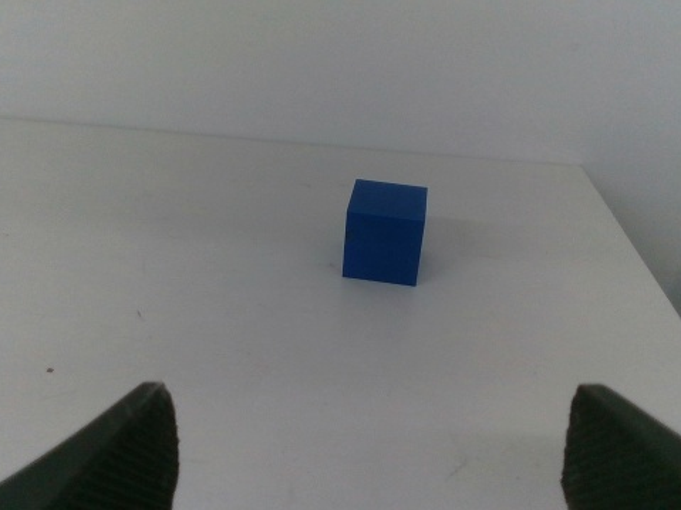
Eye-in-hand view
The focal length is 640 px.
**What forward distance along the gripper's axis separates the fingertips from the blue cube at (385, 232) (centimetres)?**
29.9

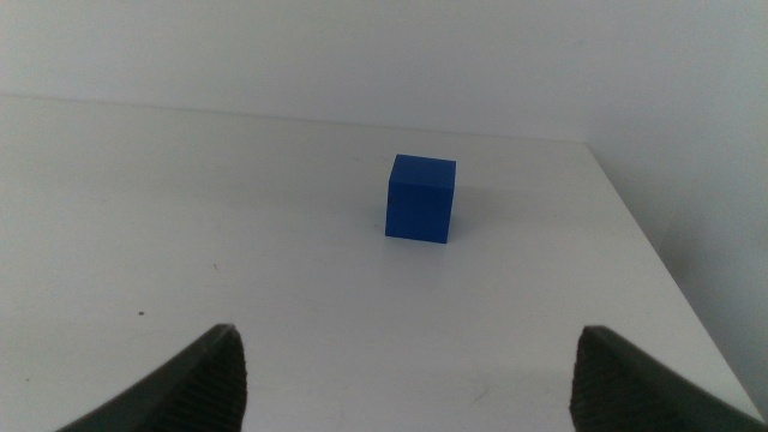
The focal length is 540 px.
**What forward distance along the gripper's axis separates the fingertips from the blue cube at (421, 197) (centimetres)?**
29.9

